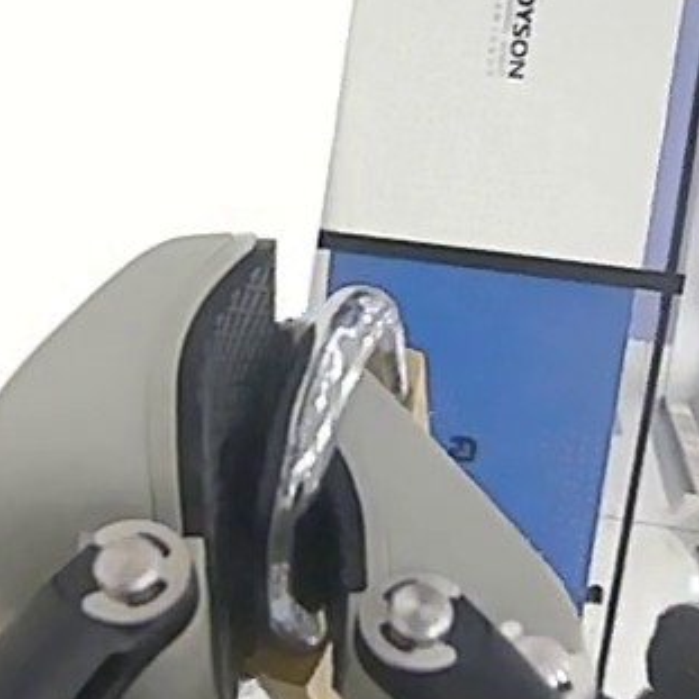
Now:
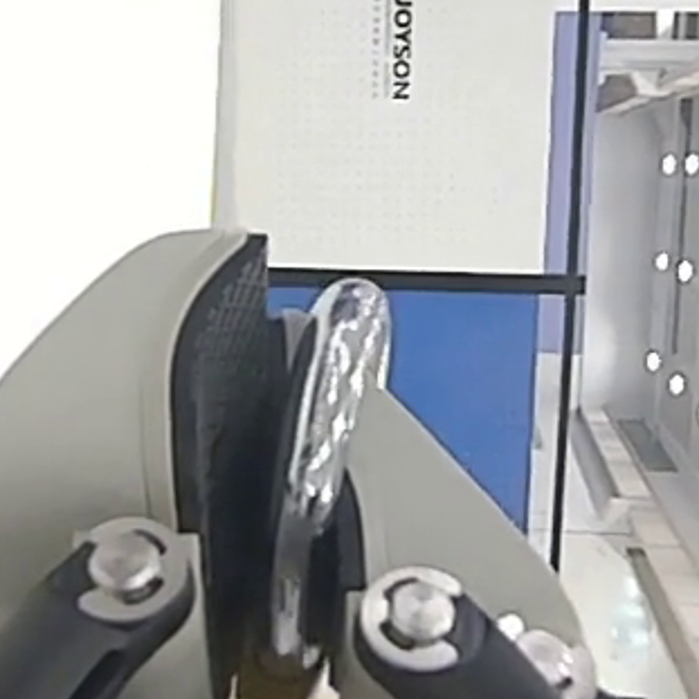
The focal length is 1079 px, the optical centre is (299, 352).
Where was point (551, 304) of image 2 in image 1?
[646, 298]
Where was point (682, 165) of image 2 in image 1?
out of view
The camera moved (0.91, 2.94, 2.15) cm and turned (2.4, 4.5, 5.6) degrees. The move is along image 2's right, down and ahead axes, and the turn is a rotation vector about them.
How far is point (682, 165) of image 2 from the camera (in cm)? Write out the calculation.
Same point in image 1: out of view, so can't triangulate
Depth by eye ≈ 945.5 cm
